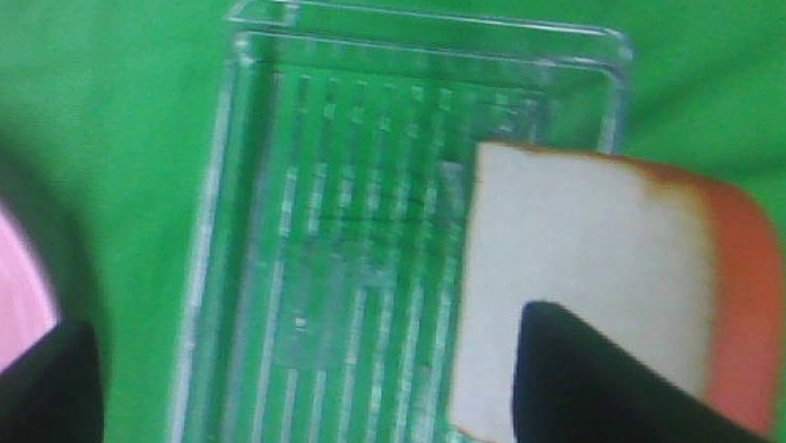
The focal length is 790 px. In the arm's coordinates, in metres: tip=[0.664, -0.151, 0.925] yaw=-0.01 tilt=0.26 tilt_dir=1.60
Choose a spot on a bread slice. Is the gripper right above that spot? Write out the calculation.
Bread slice: pixel (662, 254)
Going straight down, the gripper lands at: (289, 195)
Gap right in the image ~ 0.089 m
Gap up in the image ~ 0.003 m
Image right, in the arm's axes = (cos(yaw), sin(yaw)) = (cos(-0.01), sin(-0.01)) = (1.000, -0.010)
Image up, in the arm's axes = (-sin(yaw), cos(yaw)) = (0.010, 1.000)
Move = gap right * image right + gap up * image up = 0.089 * (1.000, -0.010) + 0.003 * (0.010, 1.000) = (0.089, 0.002) m
Target = tip + move = (0.664, -0.151) + (0.089, 0.002) = (0.753, -0.149) m
Distance to move = sqrt(0.089**2 + 0.002**2) = 0.089 m
Lined up (within 0.02 m)? 0.089 >= 0.02, so no
